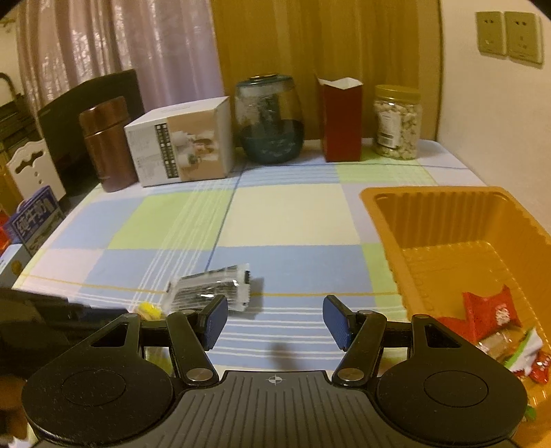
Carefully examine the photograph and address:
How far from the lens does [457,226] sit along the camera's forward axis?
24.1 centimetres

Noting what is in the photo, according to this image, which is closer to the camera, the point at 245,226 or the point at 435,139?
the point at 245,226

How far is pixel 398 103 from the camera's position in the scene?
37.9 cm

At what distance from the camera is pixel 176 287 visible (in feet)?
0.778

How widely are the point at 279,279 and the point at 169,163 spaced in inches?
12.52

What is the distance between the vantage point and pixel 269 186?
40.5 centimetres

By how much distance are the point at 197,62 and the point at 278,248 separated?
1288 millimetres

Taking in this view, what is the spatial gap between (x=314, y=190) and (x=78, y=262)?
1.241 feet

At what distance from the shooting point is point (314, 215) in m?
0.329

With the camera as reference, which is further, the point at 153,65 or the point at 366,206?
the point at 153,65

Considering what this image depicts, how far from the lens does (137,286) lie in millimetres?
260

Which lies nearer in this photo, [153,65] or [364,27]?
[364,27]

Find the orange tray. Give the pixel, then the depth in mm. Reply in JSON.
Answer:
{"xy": [448, 221], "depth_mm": 240}

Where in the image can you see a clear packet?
[210, 289]

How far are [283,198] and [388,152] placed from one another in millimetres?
242

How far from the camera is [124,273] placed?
0.278 metres

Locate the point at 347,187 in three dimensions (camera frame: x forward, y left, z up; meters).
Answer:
(0.375, -0.112, 0.073)

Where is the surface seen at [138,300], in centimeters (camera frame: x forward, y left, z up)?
(24.3, 14.5, -7.0)

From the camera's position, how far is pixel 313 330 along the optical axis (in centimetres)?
20.0
